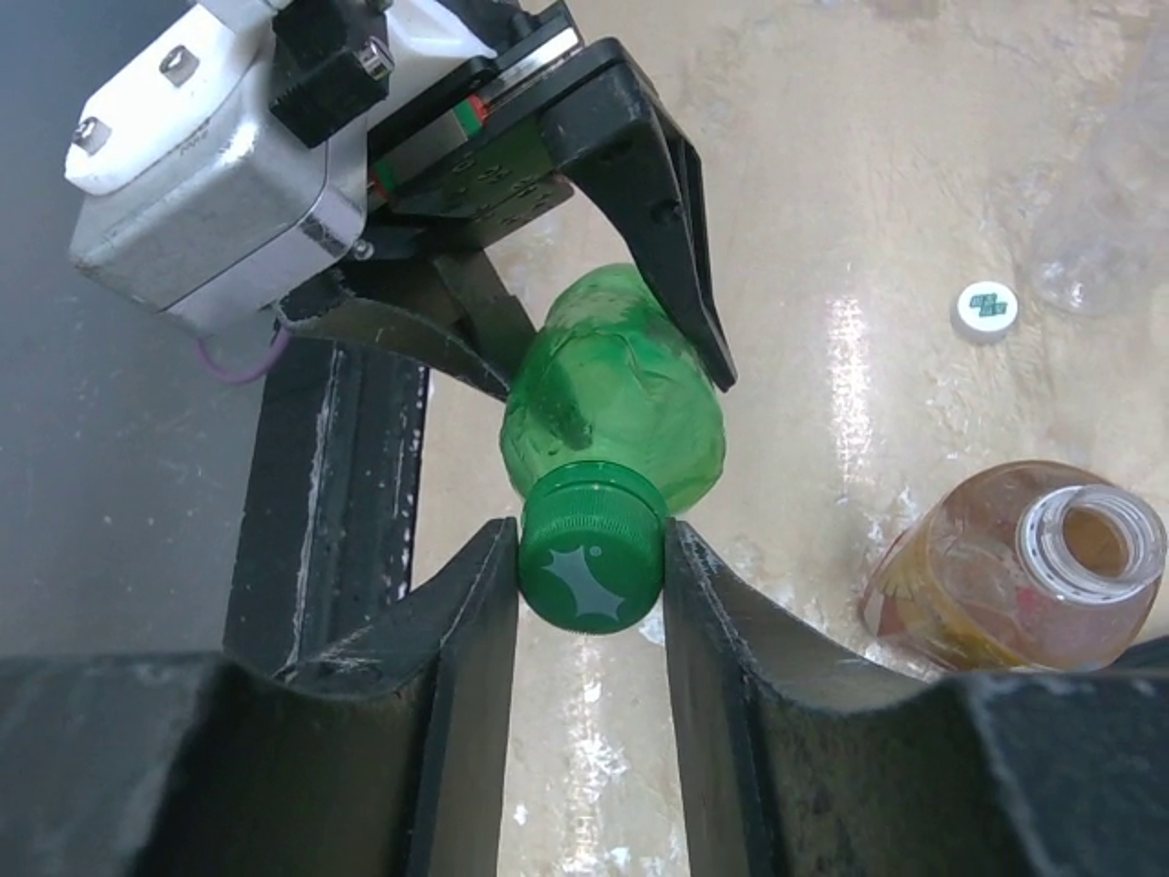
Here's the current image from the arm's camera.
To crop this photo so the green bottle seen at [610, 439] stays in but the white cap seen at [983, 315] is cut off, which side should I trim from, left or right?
right

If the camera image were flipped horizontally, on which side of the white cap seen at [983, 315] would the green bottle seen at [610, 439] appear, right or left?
right

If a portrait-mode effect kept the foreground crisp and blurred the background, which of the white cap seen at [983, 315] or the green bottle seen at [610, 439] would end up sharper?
the green bottle

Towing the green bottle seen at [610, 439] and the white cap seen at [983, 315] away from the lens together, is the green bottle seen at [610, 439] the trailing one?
yes

